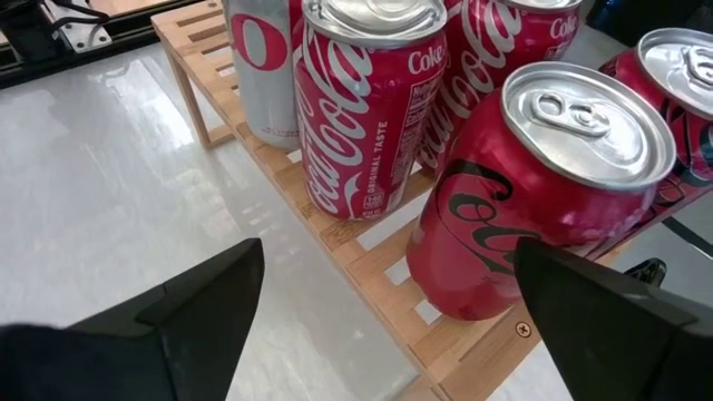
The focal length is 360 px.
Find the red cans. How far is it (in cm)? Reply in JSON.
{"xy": [368, 111], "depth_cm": 14.1}
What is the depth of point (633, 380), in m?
0.067
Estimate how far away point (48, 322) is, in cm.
33.6
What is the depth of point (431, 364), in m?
0.185
